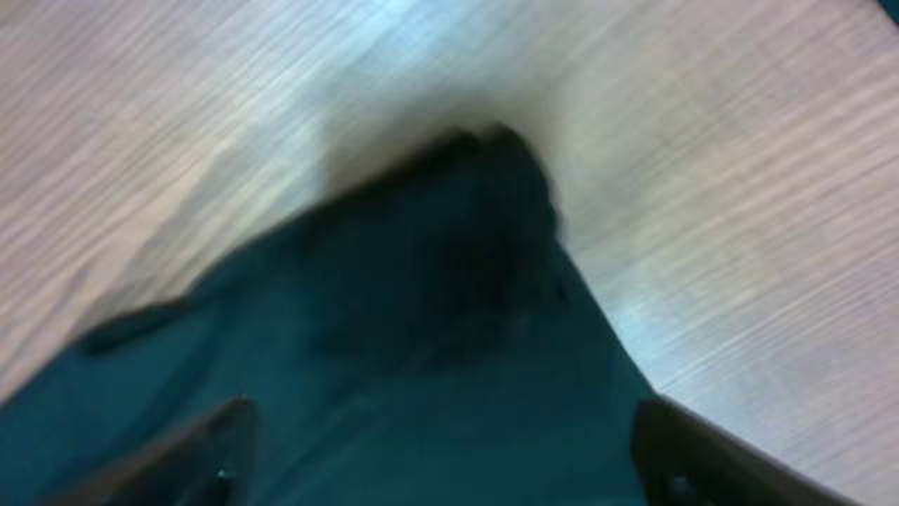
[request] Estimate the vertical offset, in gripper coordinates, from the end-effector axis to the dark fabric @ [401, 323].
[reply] Shift 46 millimeters down.
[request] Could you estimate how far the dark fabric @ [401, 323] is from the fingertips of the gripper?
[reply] 117 millimeters in a straight line.
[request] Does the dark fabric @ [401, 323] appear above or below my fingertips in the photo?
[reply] The dark fabric @ [401, 323] appears above the fingertips in the photo.
